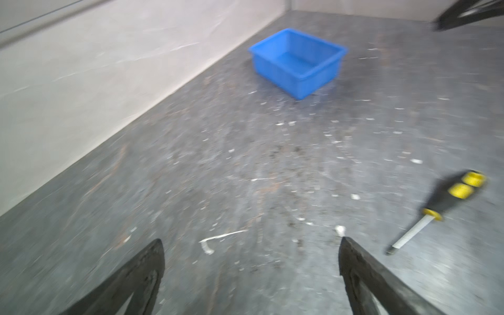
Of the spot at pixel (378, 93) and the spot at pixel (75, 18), the spot at pixel (75, 18) is higher.
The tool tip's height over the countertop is 160 millimetres.
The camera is 263 millimetres above the countertop.
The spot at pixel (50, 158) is 35 millimetres above the countertop.
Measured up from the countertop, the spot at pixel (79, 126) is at 54 millimetres.
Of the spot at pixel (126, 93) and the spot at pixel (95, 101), the spot at pixel (126, 93) is lower.
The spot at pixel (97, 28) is 187 millimetres above the countertop.
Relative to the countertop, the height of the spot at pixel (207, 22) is 97 millimetres.
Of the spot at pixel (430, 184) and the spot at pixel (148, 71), the spot at pixel (148, 71) is higher.
